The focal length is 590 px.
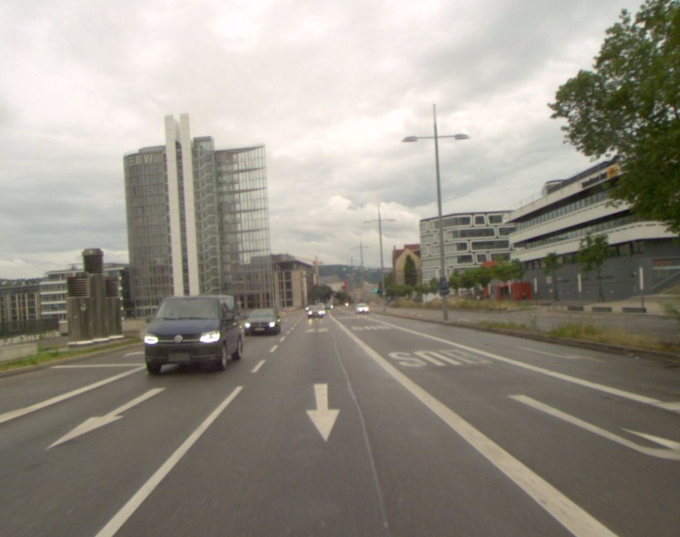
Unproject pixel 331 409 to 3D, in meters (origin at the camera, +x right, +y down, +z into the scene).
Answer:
(-0.18, 2.64, 10.67)

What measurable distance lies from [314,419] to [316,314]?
55.9 m

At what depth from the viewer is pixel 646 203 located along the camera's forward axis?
31.6 metres

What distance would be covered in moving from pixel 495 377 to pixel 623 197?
24602 millimetres

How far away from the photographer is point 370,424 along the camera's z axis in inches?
361

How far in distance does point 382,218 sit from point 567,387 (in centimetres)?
6822

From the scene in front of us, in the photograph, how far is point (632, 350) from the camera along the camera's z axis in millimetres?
15483

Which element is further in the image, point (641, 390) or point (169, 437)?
point (641, 390)

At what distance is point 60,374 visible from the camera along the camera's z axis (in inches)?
609

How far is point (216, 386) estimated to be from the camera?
1241 cm

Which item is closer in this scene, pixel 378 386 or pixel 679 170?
pixel 378 386

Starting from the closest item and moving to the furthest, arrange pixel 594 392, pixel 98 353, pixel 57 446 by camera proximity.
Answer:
pixel 57 446
pixel 594 392
pixel 98 353

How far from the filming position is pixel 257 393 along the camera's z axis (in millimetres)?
11128

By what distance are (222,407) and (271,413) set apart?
119 centimetres

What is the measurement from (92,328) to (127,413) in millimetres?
15211

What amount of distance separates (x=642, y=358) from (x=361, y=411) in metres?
8.35

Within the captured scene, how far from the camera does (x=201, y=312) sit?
52.0 feet

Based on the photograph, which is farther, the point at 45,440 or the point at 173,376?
the point at 173,376

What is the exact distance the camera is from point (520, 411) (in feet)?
31.4

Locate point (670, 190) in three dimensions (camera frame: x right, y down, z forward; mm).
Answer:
(15987, -3662, 29366)

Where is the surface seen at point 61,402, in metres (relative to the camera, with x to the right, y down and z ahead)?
(-5.26, 2.54, 10.70)

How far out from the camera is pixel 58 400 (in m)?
11.0

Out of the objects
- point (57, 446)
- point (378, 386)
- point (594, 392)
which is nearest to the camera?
point (57, 446)
